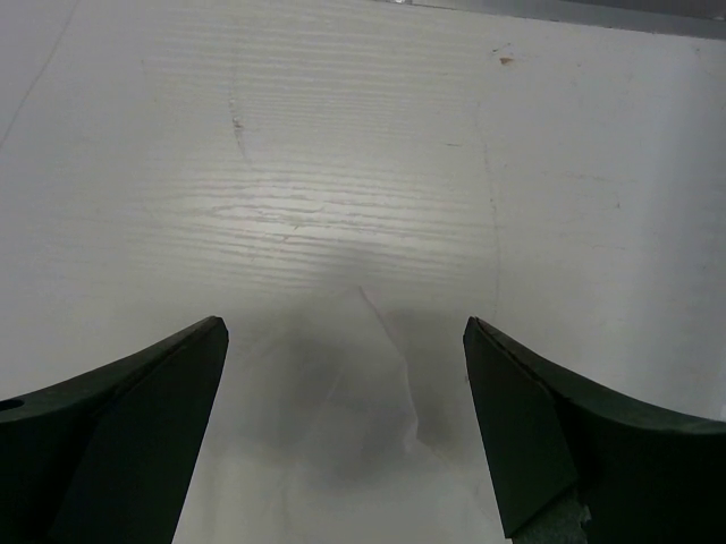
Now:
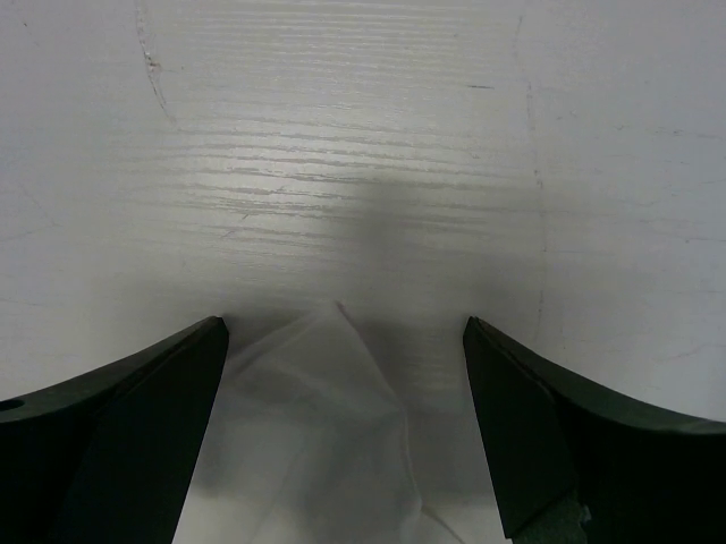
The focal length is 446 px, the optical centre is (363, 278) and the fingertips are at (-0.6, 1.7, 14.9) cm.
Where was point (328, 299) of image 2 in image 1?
[351, 285]
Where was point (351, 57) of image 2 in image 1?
[369, 124]
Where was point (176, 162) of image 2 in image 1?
[250, 190]
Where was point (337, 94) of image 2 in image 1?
[360, 148]
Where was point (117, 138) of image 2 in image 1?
[209, 174]
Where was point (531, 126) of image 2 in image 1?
[487, 170]
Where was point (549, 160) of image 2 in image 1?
[500, 193]
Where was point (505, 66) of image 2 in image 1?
[469, 132]
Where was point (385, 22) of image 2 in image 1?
[391, 103]
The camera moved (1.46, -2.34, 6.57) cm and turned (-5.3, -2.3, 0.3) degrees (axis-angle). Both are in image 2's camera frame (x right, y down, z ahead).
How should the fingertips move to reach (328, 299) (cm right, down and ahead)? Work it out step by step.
In image 1: (351, 285)
Lens distortion: small
With the camera's turn undone = (351, 285) rotated by (5.3, 2.3, -0.3) degrees = (369, 244)
Disparity in y = 244 - 299 = -55 px
Pixels from centre = 244 - 278 = -34 px
Depth = (focal length · move down - pixels from centre · move ahead) / disparity = (446 · (-2.34) - (-34) · 6.57) / (-55) = (-1043.64 - (-223.38)) / (-55) = -820.26 / (-55) = 14.9 cm
Right of the camera = (x - centre x) · depth / focal length = (328 - 363) · 14.9 / 446 = -1.2 cm
Down from the camera = (y - centre y) · depth / focal length = (299 - 278) · 14.9 / 446 = 0.7 cm
Offset = (right, down, depth) - fingertips = (-1.2, 0.7, 14.9) - (-0.6, 1.7, 14.9) = (-0.6, -1.0, 0.0) cm
Between the fingers? maybe
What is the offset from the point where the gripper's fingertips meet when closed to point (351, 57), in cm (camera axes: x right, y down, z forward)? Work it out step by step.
In image 1: (369, 124)
Lens distortion: small
With the camera's turn undone = (369, 124) rotated by (5.3, 2.3, -0.3) degrees = (387, 76)
Disparity in x = 387 - 351 = 36 px
Pixels from centre = 387 - 363 = 24 px
Depth = (focal length · move right - pixels from centre · move ahead) / disparity = (446 · 1.46 - 24 · 6.57) / 36 = (651.16 - 157.68) / 36 = 493.48 / 36 = 13.7 cm
Right of the camera = (x - centre x) · depth / focal length = (351 - 363) · 13.7 / 446 = -0.4 cm
Down from the camera = (y - centre y) · depth / focal length = (57 - 278) · 13.7 / 446 = -6.8 cm
Offset = (right, down, depth) - fingertips = (-0.4, -6.8, 13.7) - (-0.6, 1.7, 14.9) = (0.2, -8.5, -1.2) cm
Between the fingers? no
